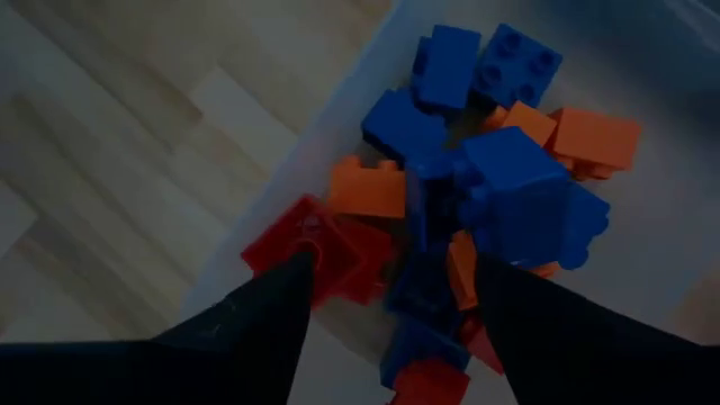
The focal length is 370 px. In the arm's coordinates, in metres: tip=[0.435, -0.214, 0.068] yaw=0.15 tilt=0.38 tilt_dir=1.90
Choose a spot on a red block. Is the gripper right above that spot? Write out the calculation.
Red block: at (474, 332)
Spot straight below the gripper: (396, 249)
Gap right in the image ~ 0.031 m
Gap up in the image ~ -0.033 m
Image right, in the arm's axes = (cos(yaw), sin(yaw)) = (cos(0.15), sin(0.15)) = (0.989, 0.149)
Image up, in the arm's axes = (-sin(yaw), cos(yaw)) = (-0.149, 0.989)
Move = gap right * image right + gap up * image up = 0.031 * (0.989, 0.149) + (-0.033) * (-0.149, 0.989) = (0.036, -0.028) m
New position = tip + move = (0.435, -0.214) + (0.036, -0.028) = (0.471, -0.242) m
Length of the move = sqrt(0.036**2 + (-0.028)**2) = 0.046 m
Lined up (within 0.02 m)? 0.046 >= 0.02, so no
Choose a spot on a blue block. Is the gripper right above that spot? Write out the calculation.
Blue block: at (519, 63)
Spot straight below the gripper: (396, 249)
Gap right in the image ~ 0.053 m
Gap up in the image ~ 0.080 m
Image right, in the arm's axes = (cos(yaw), sin(yaw)) = (cos(0.15), sin(0.15)) = (0.989, 0.149)
Image up, in the arm's axes = (-sin(yaw), cos(yaw)) = (-0.149, 0.989)
Move = gap right * image right + gap up * image up = 0.053 * (0.989, 0.149) + 0.080 * (-0.149, 0.989) = (0.040, 0.087) m
New position = tip + move = (0.435, -0.214) + (0.040, 0.087) = (0.475, -0.127) m
Length of the move = sqrt(0.040**2 + 0.087**2) = 0.096 m
Lined up (within 0.02 m)? 0.096 >= 0.02, so no
